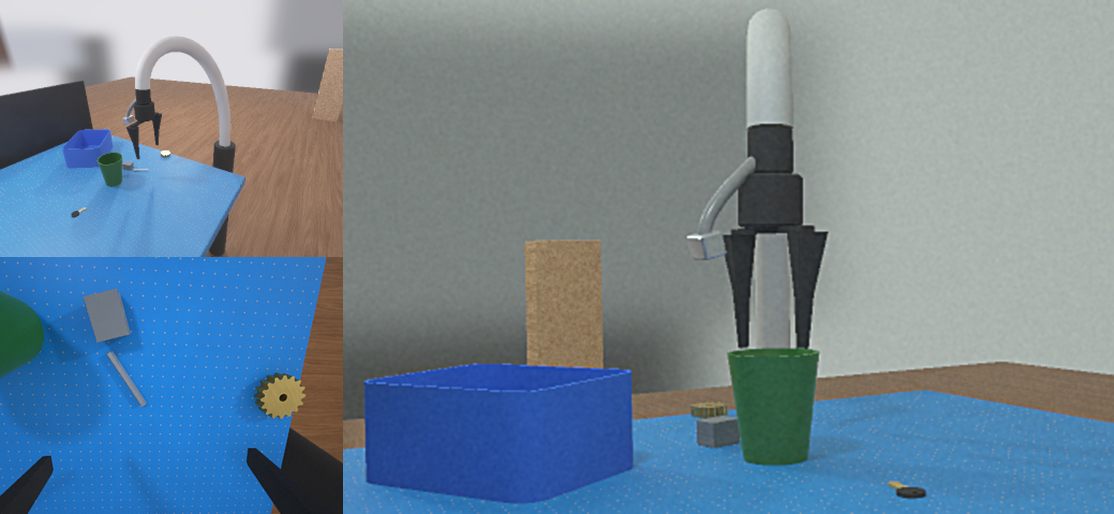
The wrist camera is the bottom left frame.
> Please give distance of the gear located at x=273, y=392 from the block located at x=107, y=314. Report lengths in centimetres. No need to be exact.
Roughly 15cm
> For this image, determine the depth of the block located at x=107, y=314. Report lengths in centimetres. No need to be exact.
Roughly 14cm
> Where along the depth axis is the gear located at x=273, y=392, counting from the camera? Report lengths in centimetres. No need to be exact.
Roughly 18cm
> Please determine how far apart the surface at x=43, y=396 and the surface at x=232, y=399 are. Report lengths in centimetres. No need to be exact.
Roughly 17cm
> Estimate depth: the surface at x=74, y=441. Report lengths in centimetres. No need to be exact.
Roughly 18cm
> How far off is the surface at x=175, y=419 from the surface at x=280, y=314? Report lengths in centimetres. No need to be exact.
Roughly 13cm
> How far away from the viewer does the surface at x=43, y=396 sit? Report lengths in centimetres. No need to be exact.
Roughly 17cm
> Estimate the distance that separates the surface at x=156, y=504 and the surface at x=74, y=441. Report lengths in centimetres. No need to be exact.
Roughly 11cm
